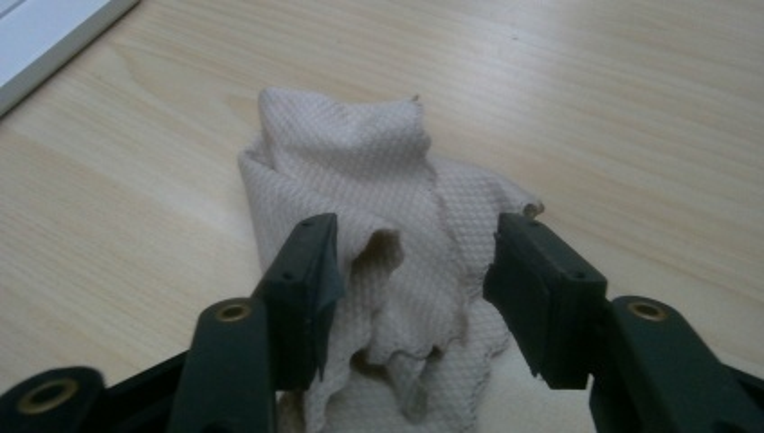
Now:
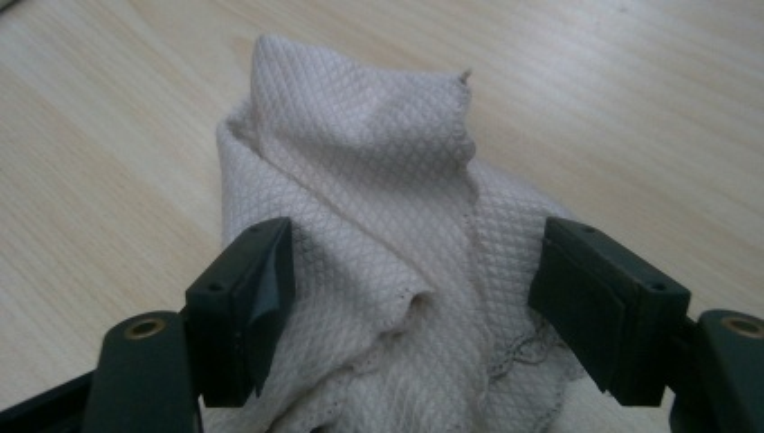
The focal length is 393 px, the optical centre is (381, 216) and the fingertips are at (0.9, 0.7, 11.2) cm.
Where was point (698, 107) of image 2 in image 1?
[578, 99]
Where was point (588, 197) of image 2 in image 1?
[515, 170]
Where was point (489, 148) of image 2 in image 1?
[438, 148]
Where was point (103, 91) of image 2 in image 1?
[128, 150]
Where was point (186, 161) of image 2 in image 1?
[211, 192]
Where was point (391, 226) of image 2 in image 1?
[378, 204]
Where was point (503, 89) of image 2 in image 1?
[441, 105]
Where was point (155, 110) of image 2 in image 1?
[176, 159]
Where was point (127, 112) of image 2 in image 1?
[153, 164]
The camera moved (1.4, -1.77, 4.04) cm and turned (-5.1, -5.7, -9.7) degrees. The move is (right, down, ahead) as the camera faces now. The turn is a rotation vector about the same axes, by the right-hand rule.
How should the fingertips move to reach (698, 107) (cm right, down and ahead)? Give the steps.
Match in image 1: (578, 99)
Lens distortion: small
With the camera's turn undone = (578, 99) rotated by (5.1, 5.7, 9.7) degrees = (658, 93)
Shift in x = 658 − 698 = -40 px
Pixels from centre = 658 − 381 = 277 px
Depth = (focal length × move right − pixels from centre × move ahead) / shift = (393 × 1.4 − 277 × 4.04) / (-40) = (550.2 − 1119.08) / (-40) = -568.88 / (-40) = 14.2 cm
Right of the camera ≈ 11.6 cm
Down from the camera ≈ -4.0 cm
Offset = (right, down, depth) − fingertips = (11.6, -4.0, 14.2) − (0.9, 0.7, 11.2) = (10.7, -4.7, 3.0) cm
Would the fingertips close on that exact spot? no
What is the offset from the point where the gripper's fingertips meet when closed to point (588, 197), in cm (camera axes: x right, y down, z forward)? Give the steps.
Match in image 1: (515, 170)
Lens distortion: small
With the camera's turn undone = (515, 170) rotated by (5.1, 5.7, 9.7) degrees = (571, 160)
Shift in y = 160 − 197 = -37 px
Pixels from centre = 160 − 216 = -56 px
Depth = (focal length × move down − pixels from centre × move ahead) / shift = (393 × (-1.77) − (-56) × 4.04) / (-37) = (-695.61 − (-226.24)) / (-37) = -469.37 / (-37) = 12.7 cm
Right of the camera = (x − centre x) × depth / focal length = (588 − 381) × 12.7 / 393 = 6.7 cm
Down from the camera = (y − centre y) × depth / focal length = (197 − 216) × 12.7 / 393 = -0.6 cm
Offset = (right, down, depth) − fingertips = (6.7, -0.6, 12.7) − (0.9, 0.7, 11.2) = (5.8, -1.3, 1.5) cm
Would the fingertips close on that exact spot? no
